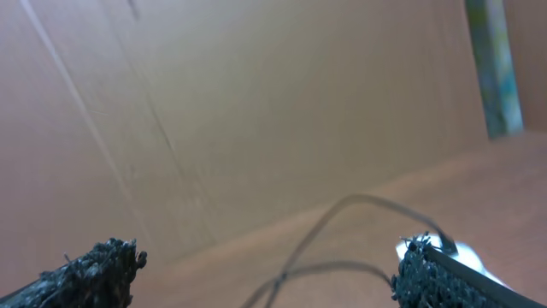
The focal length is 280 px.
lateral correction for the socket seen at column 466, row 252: right: 202 millimeters
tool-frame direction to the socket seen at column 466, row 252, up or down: down
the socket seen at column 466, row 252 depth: 285 millimeters
